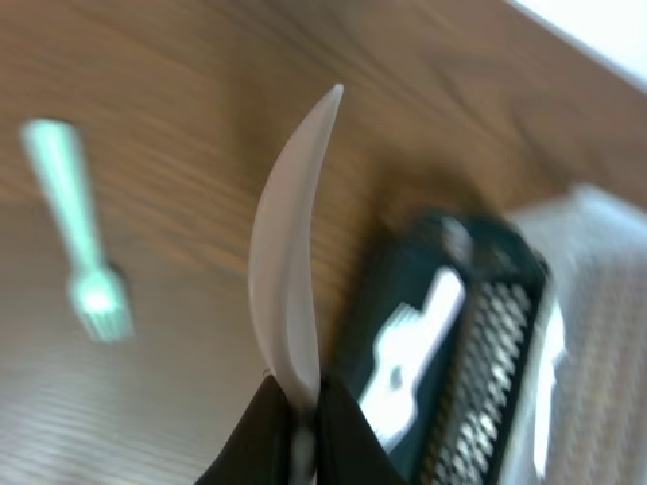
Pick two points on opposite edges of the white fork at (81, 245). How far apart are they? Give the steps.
Real size: about 16.3 cm
Opposite edges: (43, 119), (111, 341)
Size in pixels = sqrt((111 - 43)^2 + (341 - 119)^2) = 232 px
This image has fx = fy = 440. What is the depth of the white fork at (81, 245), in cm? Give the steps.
Depth = focal length * real size / size in pixels = 440 * 16.3 / 232 = 30.9 cm
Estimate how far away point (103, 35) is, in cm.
31.8
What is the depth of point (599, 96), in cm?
46.2
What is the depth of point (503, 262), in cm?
32.6
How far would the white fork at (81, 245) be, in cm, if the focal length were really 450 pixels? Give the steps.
Depth = focal length * real size / size in pixels = 450 * 16.3 / 232 = 31.6 cm
